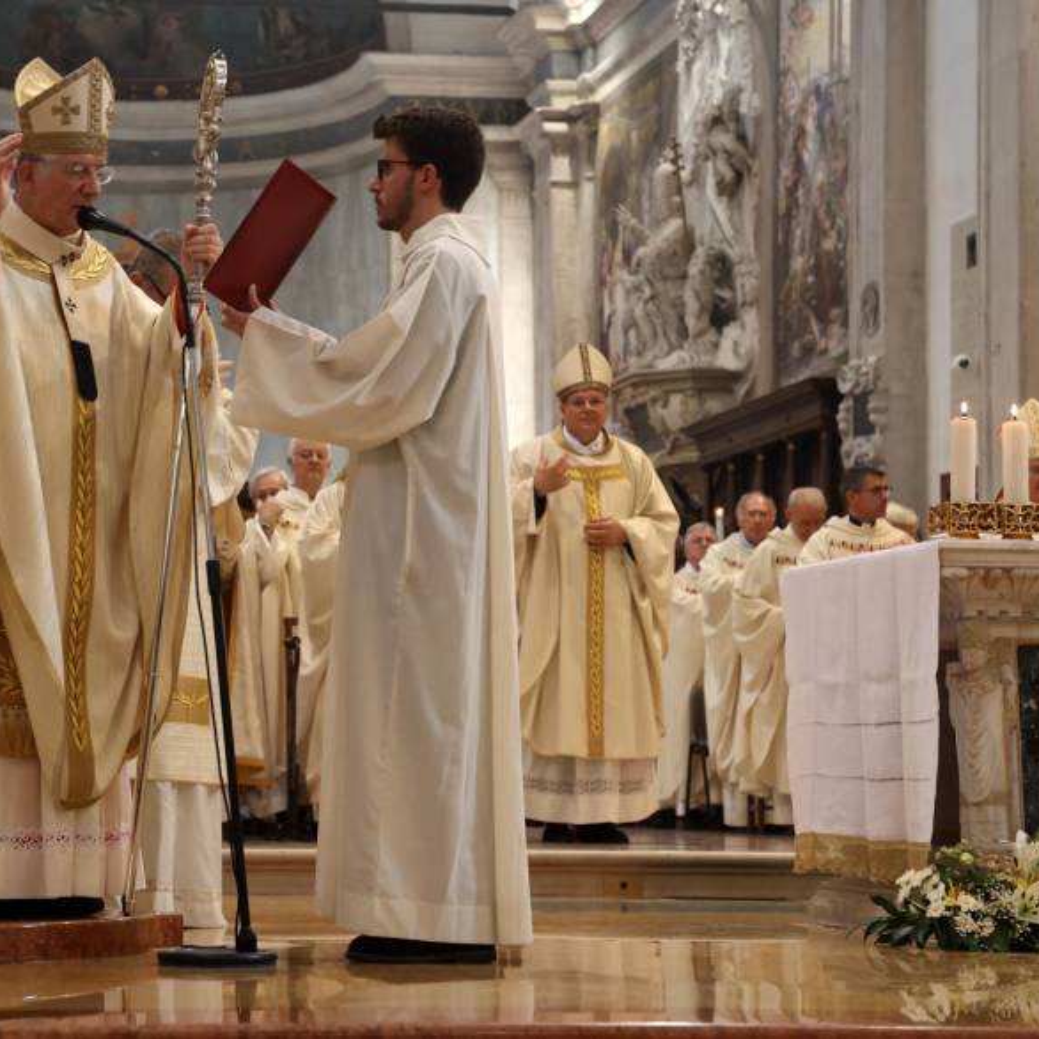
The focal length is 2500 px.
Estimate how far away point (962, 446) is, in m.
7.152
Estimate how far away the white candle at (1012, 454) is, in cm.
731.2
